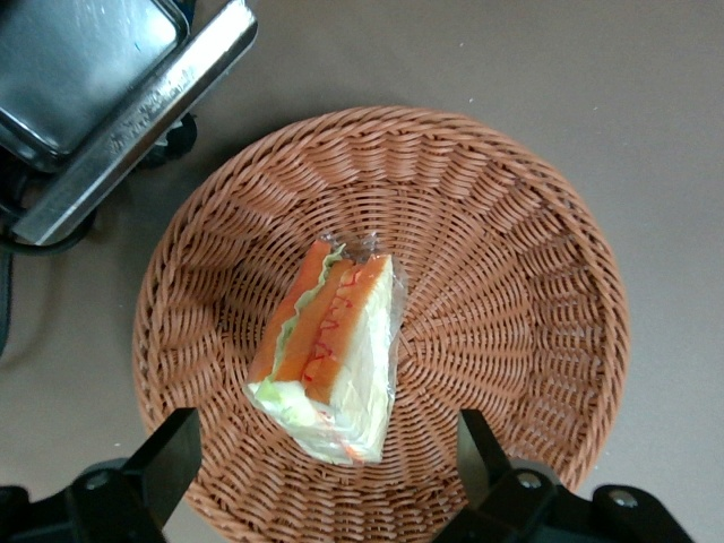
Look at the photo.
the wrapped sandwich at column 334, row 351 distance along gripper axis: 0.03m
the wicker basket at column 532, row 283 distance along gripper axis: 0.14m
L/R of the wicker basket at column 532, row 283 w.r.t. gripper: right
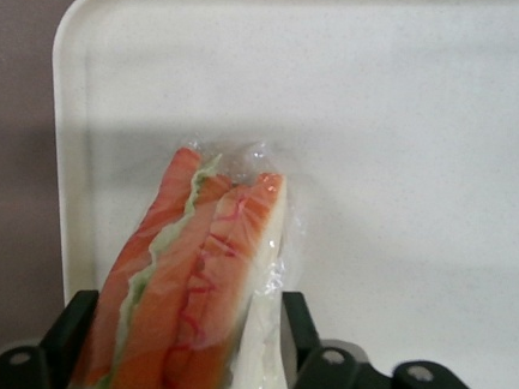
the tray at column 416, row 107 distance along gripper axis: 0.05m
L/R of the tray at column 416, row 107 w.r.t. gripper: right
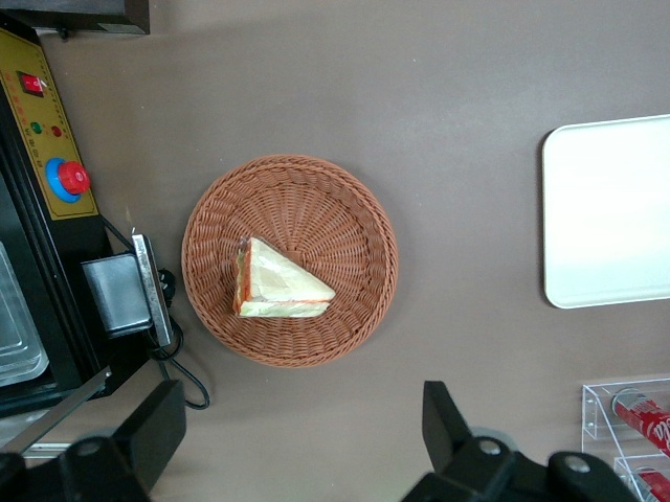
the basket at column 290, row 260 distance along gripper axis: 0.40m
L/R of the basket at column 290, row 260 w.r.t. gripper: left
